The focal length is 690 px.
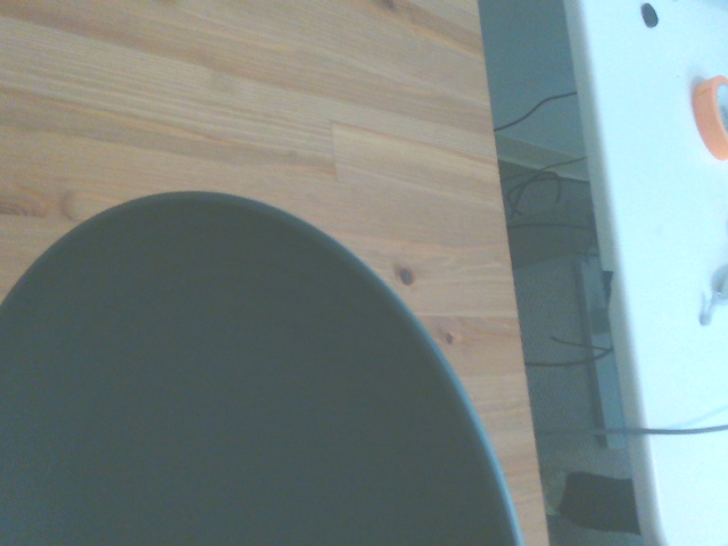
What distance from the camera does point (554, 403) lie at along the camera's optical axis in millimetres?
1831

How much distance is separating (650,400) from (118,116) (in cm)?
52.0

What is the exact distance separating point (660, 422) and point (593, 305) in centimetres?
140.3

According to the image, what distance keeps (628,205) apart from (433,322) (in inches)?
11.81

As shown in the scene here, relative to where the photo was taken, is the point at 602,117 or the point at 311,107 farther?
the point at 602,117

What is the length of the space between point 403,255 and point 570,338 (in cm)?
152.7

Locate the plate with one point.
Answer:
(228,398)

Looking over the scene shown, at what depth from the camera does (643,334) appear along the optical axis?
2.159ft

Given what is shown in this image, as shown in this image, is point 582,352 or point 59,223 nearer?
point 59,223

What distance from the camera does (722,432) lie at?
71.6 cm

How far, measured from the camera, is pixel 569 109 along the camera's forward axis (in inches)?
62.61

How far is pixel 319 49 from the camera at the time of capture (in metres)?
0.482

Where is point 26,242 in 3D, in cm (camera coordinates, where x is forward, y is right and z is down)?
(33.0, -15.9, -1.8)

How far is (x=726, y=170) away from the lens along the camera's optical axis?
2.827ft

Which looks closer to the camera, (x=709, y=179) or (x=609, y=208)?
(x=609, y=208)

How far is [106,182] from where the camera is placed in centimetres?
36.2

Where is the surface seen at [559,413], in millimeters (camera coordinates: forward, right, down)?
(1836, 526, 352)

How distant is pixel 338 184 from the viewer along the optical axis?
1.539ft
